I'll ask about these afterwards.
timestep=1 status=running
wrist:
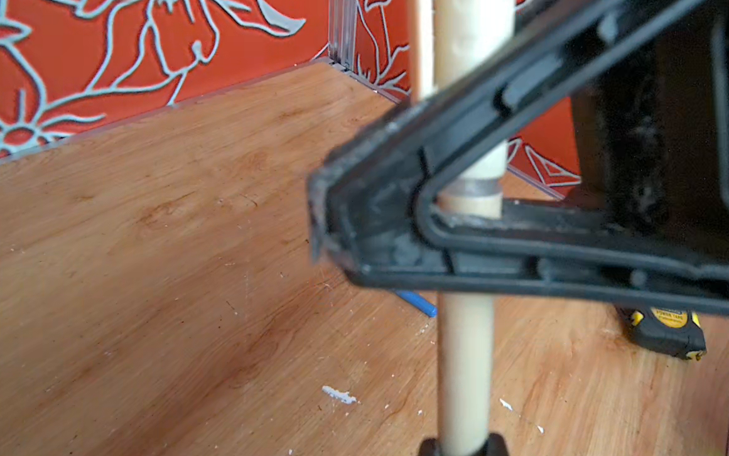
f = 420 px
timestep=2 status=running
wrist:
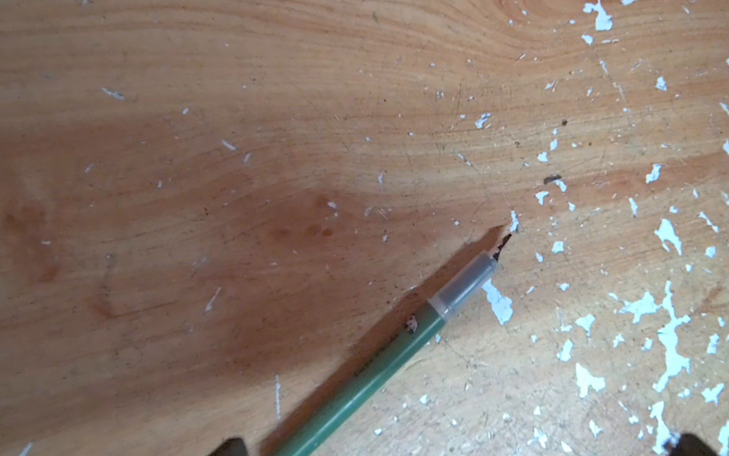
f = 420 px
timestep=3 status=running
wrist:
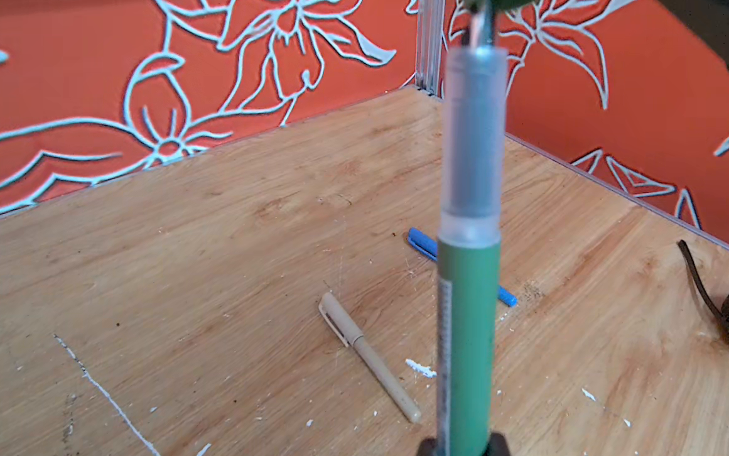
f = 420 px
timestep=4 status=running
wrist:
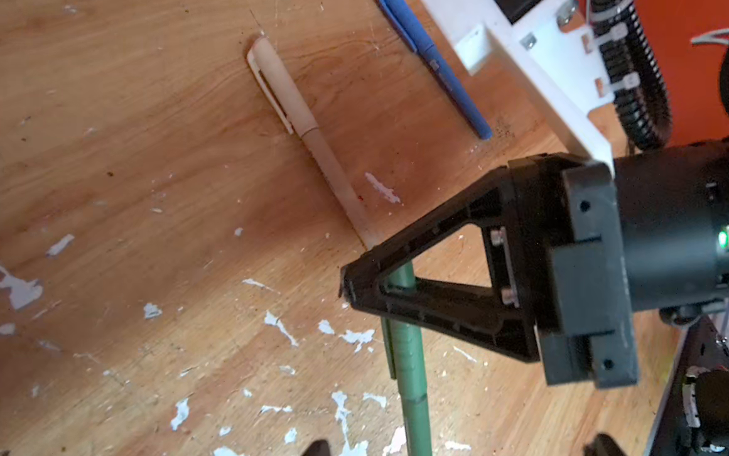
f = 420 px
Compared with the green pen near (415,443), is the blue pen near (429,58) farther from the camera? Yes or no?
Yes
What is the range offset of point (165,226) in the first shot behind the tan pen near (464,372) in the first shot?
Something like 15.4 inches.
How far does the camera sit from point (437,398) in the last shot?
10.2 inches.
